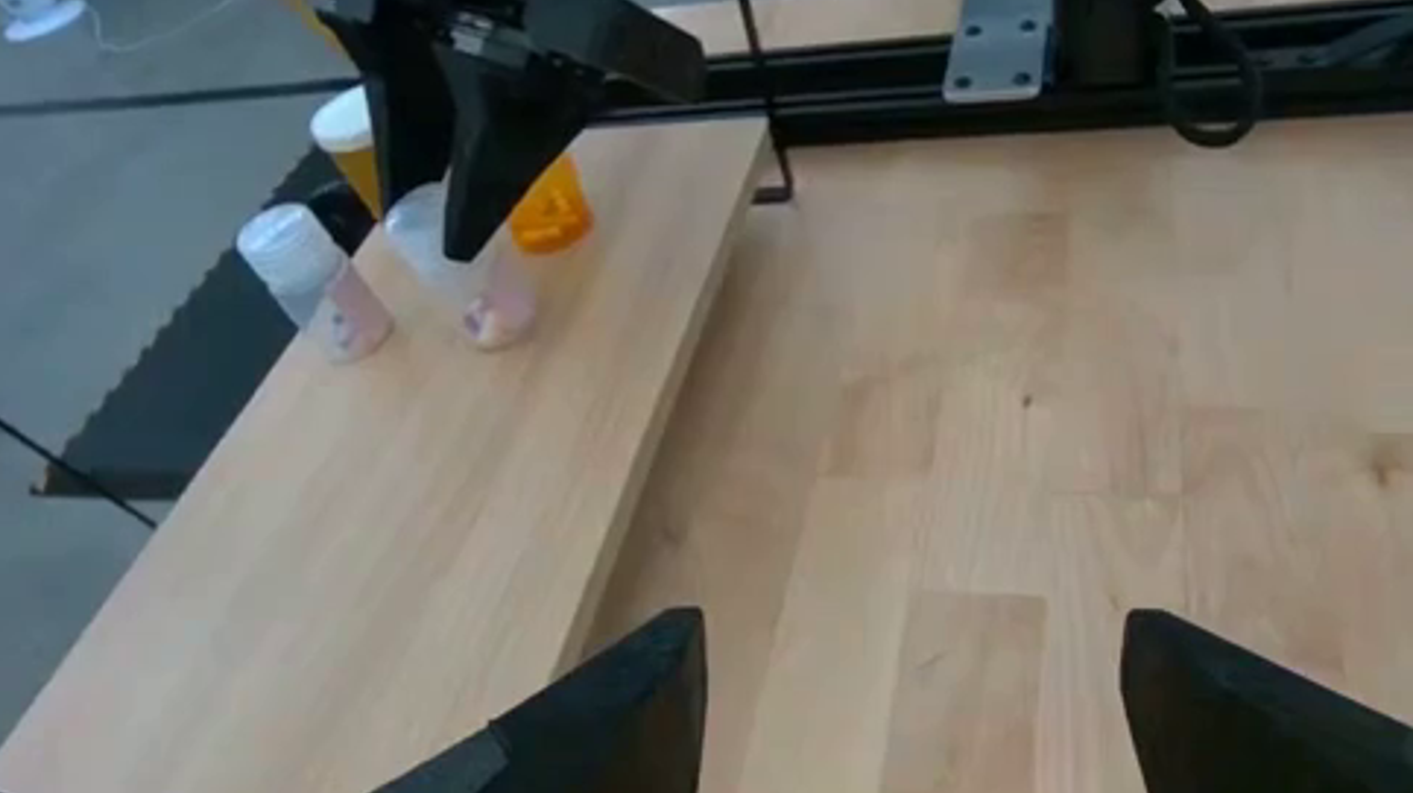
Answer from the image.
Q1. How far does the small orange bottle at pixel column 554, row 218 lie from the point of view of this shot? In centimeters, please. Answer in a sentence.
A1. The estimated depth of the small orange bottle at pixel column 554, row 218 from the camera is 42.8 cm.

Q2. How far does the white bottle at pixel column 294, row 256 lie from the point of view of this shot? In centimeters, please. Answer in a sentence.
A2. The estimated depth of the white bottle at pixel column 294, row 256 from the camera is 37.3 cm.

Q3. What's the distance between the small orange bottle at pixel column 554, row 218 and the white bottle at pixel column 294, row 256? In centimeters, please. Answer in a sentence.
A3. The Euclidean distance from the small orange bottle at pixel column 554, row 218 to the white bottle at pixel column 294, row 256 measures 10.8 cm.

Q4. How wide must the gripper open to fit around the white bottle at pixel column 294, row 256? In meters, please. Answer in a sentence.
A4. From the image, the width of the white bottle at pixel column 294, row 256 is estimated at 0.032 m.

